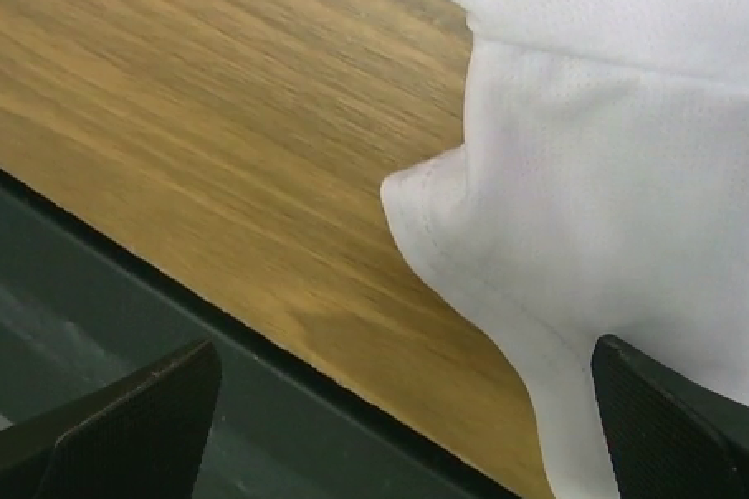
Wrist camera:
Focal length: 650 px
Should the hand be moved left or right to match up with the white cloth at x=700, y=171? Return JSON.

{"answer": "right"}

